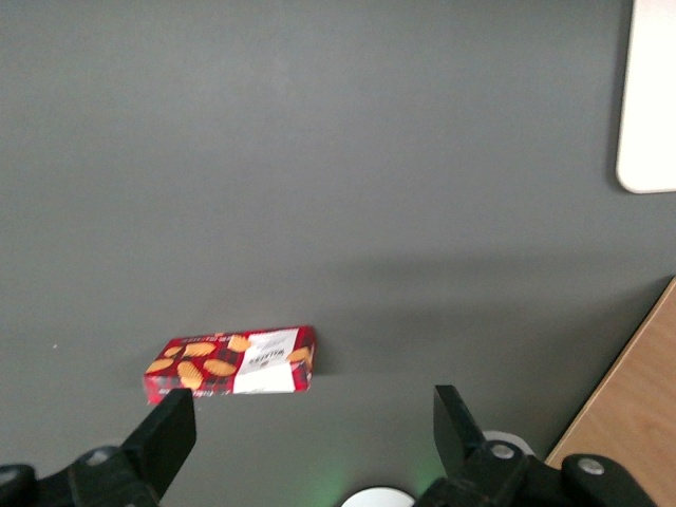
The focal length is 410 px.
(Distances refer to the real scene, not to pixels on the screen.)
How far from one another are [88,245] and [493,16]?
614 millimetres

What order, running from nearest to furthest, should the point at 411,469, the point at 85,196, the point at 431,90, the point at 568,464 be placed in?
the point at 568,464
the point at 431,90
the point at 85,196
the point at 411,469

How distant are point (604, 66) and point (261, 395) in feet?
2.134

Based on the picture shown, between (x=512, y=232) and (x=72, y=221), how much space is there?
611mm

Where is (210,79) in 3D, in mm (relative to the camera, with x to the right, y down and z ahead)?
(-165, -227, 516)

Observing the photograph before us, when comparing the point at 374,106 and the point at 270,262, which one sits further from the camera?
the point at 270,262

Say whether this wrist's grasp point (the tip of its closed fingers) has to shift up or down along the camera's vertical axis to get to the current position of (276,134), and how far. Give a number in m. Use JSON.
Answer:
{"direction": "up", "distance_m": 0.214}

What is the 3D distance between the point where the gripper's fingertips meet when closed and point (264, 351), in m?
0.409

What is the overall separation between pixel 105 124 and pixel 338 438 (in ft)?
1.869

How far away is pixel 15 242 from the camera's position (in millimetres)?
579

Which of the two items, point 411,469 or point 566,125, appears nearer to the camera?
point 566,125

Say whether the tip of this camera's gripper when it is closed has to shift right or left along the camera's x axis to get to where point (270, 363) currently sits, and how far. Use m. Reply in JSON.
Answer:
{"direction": "left", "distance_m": 0.078}

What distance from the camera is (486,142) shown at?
1.734ft

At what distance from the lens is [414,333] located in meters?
0.603

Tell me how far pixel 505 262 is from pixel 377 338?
212 mm

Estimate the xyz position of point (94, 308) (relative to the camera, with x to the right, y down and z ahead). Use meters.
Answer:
(-0.366, 0.074, 0.604)

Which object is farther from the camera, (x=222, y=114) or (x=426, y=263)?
(x=426, y=263)

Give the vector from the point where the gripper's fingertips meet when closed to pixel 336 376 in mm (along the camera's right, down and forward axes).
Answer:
(5, 127, 462)

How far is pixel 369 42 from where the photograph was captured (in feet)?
1.643

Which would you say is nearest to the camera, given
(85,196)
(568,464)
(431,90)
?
(568,464)

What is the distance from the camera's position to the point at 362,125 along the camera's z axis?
52.7cm

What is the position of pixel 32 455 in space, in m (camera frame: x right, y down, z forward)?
(-0.512, 0.326, 0.677)

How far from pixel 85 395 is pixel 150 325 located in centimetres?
17.2

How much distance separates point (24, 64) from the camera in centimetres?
51.6

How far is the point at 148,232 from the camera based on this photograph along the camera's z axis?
0.571 meters

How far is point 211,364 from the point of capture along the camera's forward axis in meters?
0.549

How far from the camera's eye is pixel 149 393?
52.2 cm
